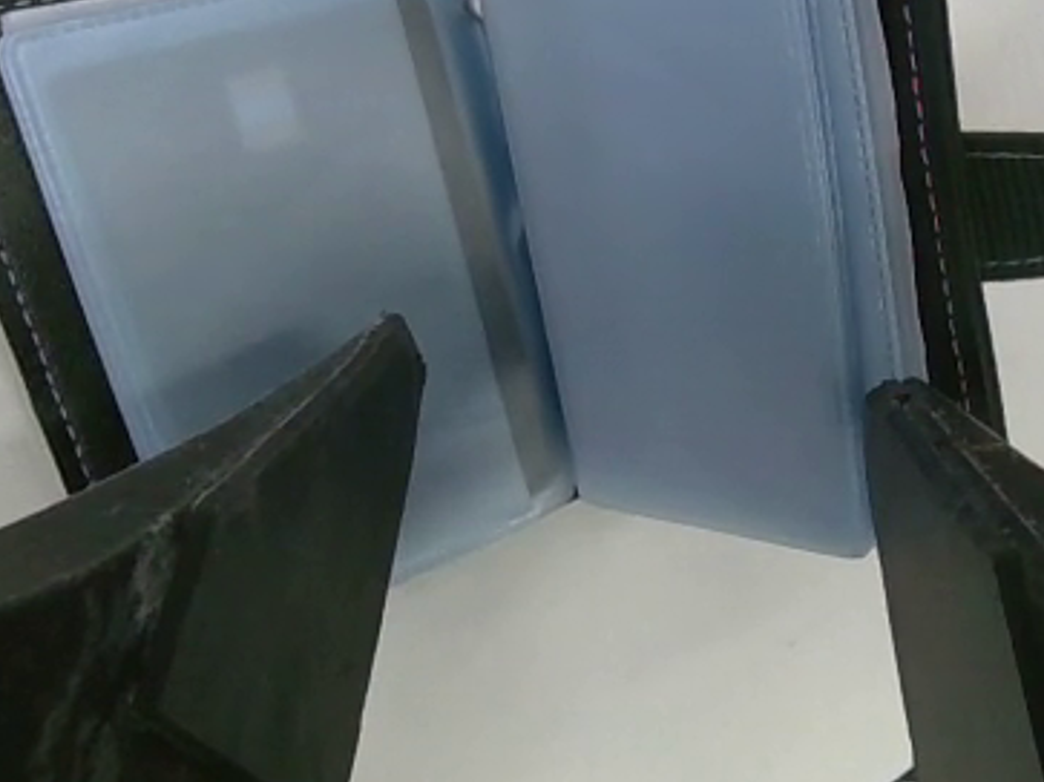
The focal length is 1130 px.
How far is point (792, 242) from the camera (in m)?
0.151
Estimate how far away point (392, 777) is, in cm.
19.6
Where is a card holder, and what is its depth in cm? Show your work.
Pixel: (614, 122)
Opposite edges: (19, 356), (958, 154)
Span in the image = √((958 - 19)² + (356 - 154)²) = 960 px
Physical span ≈ 12.9 cm
Distance from the camera = focal length · physical span / span in the image = 1130 · 12.9 / 960 = 15.2 cm
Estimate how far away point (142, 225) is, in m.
0.155
